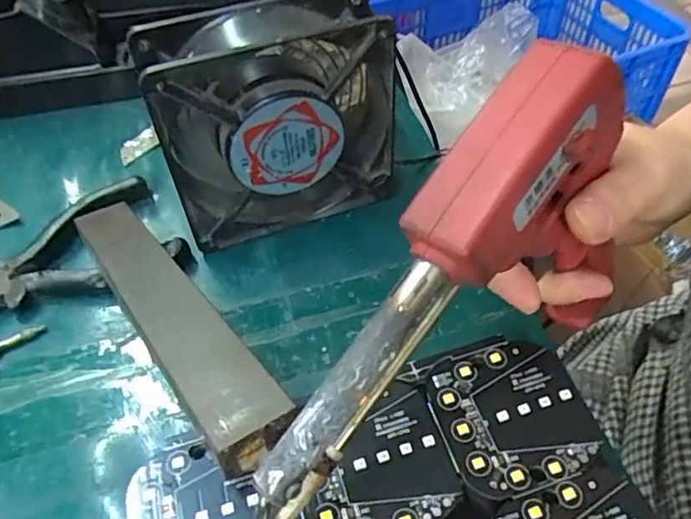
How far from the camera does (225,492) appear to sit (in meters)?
0.200

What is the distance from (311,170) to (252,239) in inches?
2.19

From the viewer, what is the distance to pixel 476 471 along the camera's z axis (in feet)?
0.661

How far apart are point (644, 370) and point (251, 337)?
0.253m

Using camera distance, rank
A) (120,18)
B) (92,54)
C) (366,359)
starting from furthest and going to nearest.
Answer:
(120,18)
(92,54)
(366,359)

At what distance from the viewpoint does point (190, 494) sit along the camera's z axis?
7.89 inches

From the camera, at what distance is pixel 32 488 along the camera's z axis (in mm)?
262

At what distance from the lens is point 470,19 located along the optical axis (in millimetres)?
1357

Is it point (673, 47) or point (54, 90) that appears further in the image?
point (673, 47)

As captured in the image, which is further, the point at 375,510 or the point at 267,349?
the point at 267,349

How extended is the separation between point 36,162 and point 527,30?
494mm

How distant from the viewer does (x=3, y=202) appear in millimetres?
363

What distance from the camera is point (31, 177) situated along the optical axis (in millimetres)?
382

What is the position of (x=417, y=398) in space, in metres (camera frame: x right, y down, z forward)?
(0.027, 0.052, 0.219)

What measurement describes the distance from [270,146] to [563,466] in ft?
0.651

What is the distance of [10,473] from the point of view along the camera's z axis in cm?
26.6

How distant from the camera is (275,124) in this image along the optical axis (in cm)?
29.2

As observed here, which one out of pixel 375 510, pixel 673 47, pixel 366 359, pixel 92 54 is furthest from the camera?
pixel 673 47

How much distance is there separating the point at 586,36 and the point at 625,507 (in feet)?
4.705

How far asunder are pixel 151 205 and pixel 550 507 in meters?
0.278

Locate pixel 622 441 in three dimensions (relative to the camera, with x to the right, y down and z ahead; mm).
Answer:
(172, 113, 362)

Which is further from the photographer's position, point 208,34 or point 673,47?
point 673,47

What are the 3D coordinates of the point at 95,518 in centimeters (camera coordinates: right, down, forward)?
(-10.5, 10.9, 25.2)
